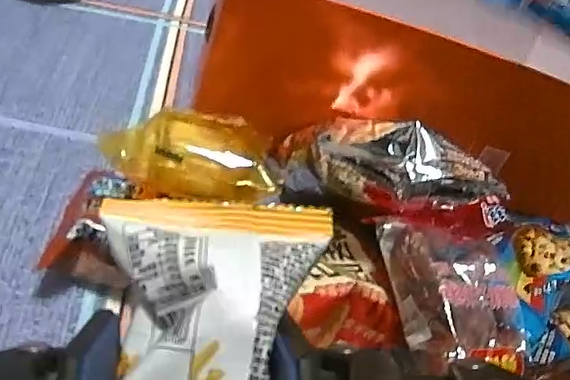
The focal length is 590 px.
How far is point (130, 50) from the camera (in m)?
0.408
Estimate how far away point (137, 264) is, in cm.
13.7
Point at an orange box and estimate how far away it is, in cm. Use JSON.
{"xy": [330, 21], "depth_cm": 29.5}
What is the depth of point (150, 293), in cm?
13.3
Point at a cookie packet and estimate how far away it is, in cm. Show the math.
Location: (182, 152)
Opposite edges: (99, 146), (265, 161)
Size in pixels = √((265 - 99)² + (161 - 146)²) = 167 px
Real size ≈ 7.0 cm
Distance = focal length · real size / size in pixels = 590 · 7.0 / 167 = 24.7 cm
